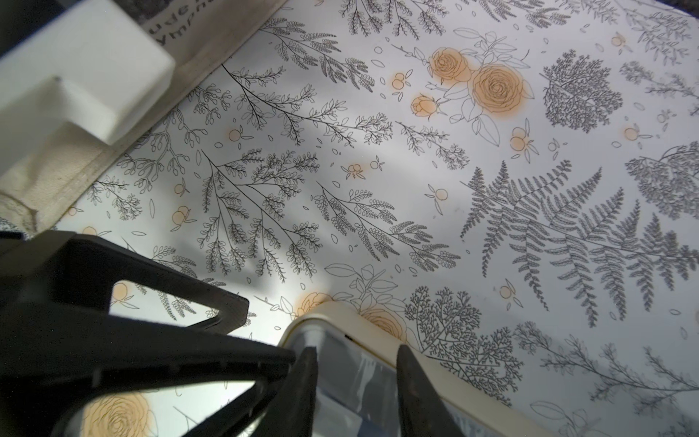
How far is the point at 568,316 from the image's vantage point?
16.0 cm

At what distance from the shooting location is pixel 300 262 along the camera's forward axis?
169 mm

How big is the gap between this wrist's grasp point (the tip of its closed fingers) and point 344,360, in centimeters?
1.0

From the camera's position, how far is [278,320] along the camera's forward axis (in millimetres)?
163

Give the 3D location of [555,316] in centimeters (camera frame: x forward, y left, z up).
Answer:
(16.0, -13.3, -5.9)

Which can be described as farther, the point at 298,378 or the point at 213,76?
the point at 213,76

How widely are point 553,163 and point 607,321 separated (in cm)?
10.4

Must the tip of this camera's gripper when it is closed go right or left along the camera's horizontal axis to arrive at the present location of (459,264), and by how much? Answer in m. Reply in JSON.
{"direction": "right", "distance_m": 0.072}

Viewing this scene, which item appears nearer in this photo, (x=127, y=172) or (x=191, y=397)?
(x=191, y=397)

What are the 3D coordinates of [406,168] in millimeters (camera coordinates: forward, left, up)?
(179, -40, 35)

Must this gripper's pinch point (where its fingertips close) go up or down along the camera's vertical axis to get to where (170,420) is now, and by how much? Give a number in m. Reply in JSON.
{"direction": "down", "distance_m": 0.066}

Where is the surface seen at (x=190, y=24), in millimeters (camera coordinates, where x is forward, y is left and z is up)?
(155, 103, 116)

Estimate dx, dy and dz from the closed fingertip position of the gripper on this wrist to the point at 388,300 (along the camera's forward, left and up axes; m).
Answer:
(0.069, -0.024, 0.001)

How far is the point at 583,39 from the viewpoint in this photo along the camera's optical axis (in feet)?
0.64

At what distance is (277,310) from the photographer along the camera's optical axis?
164 millimetres

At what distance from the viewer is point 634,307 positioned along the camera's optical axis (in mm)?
160

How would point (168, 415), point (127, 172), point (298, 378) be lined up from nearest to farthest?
point (298, 378) → point (168, 415) → point (127, 172)

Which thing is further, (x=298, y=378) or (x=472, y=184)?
(x=472, y=184)

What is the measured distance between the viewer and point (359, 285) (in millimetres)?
166

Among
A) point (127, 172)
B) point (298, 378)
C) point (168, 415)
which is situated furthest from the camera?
point (127, 172)

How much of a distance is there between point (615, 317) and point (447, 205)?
125 millimetres

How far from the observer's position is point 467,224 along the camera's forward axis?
6.75 inches

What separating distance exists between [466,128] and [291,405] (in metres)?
0.19

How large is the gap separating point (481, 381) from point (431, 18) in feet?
0.83

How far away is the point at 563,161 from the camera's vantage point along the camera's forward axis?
17.8 cm

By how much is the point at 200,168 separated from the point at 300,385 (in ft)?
0.55

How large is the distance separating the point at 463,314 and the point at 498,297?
0.085 ft
